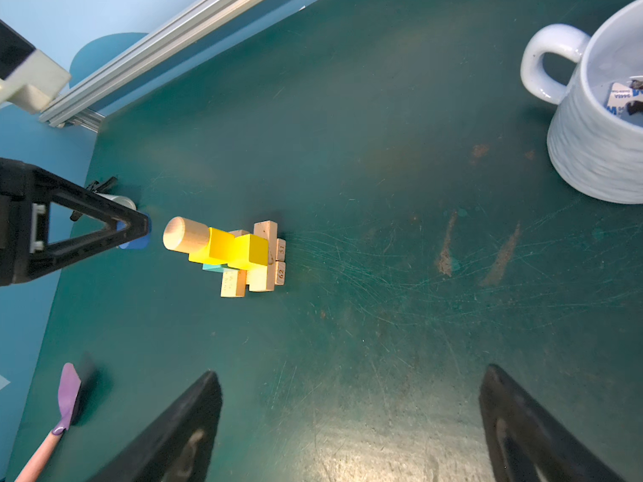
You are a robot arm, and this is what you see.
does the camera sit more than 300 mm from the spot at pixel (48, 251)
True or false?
false

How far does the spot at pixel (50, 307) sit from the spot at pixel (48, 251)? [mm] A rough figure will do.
626

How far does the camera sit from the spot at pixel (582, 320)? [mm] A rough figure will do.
199

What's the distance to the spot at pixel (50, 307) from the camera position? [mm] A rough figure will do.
652

